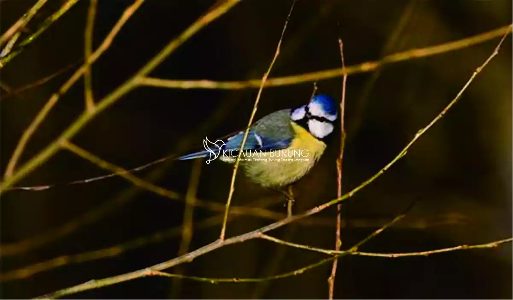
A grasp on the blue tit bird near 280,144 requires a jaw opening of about 0.05 m.
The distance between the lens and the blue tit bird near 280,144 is 0.61 m.
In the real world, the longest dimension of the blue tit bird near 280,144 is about 0.10 m.
